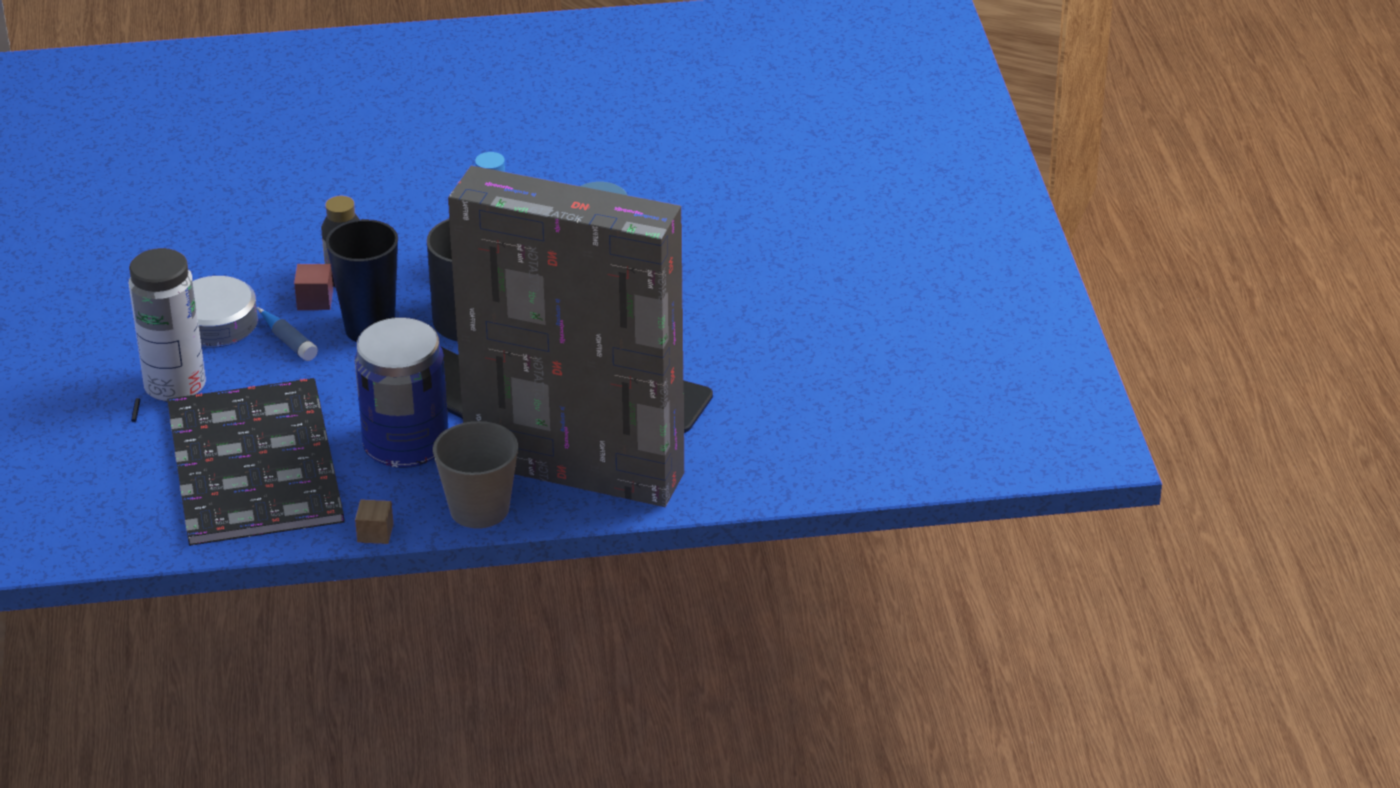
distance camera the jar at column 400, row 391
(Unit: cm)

293 cm

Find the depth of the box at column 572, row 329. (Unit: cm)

285 cm

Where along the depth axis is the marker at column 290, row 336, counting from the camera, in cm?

314 cm

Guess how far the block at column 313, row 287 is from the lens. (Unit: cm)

319 cm

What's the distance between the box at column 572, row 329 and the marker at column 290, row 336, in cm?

42 cm

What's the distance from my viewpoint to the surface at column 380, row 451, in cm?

299 cm

